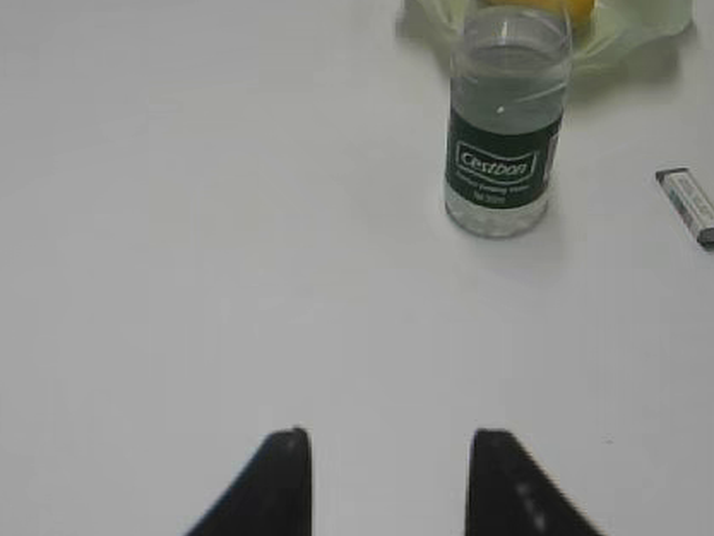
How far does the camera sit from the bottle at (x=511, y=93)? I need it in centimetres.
about 40.0 centimetres

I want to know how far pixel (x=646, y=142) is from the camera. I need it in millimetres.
about 525 millimetres

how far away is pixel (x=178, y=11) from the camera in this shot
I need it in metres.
about 0.630 metres

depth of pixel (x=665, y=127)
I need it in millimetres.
about 535 millimetres

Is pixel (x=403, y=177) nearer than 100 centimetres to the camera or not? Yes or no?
yes

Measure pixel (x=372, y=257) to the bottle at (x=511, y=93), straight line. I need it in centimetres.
about 12.0 centimetres

